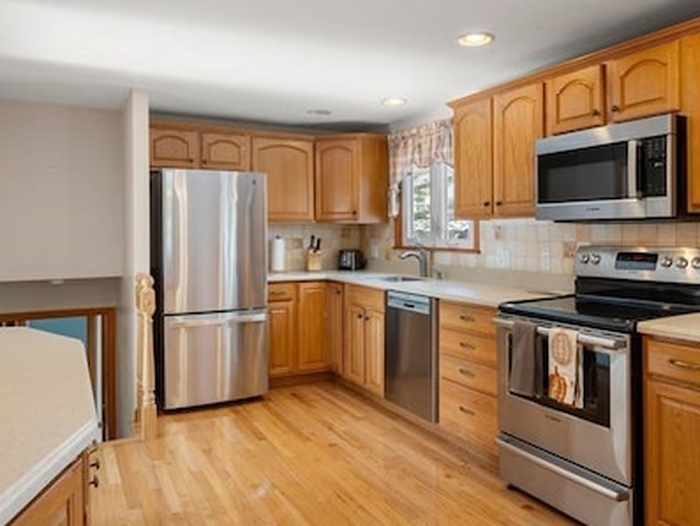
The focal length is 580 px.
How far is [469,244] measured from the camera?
415cm

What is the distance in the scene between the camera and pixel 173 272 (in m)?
4.09

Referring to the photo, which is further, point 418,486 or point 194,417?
point 194,417

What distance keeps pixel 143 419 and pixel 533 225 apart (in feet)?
8.80

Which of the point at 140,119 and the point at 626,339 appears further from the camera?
the point at 140,119

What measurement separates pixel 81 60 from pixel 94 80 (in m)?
0.46

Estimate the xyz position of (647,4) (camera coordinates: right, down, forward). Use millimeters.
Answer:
(1284, -1113, 2354)

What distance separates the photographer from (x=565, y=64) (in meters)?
2.81

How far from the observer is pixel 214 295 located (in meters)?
4.23

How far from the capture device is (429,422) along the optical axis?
3574 mm

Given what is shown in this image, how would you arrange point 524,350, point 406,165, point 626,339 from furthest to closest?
point 406,165 > point 524,350 > point 626,339

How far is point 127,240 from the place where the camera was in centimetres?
449

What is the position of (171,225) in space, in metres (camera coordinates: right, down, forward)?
(-1.22, -0.27, 4.07)

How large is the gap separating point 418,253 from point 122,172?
8.30 feet

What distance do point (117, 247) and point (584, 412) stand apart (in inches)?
155

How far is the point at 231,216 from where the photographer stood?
14.0 ft

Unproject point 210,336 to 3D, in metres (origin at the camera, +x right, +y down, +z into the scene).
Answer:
(-0.98, 0.51, 4.23)

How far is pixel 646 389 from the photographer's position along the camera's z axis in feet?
7.26

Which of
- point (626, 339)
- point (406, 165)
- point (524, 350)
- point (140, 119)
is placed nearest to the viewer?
point (626, 339)

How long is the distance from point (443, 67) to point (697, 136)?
5.08ft

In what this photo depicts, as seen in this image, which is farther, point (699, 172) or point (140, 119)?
point (140, 119)

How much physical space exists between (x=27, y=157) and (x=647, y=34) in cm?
439

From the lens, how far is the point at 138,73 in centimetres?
354
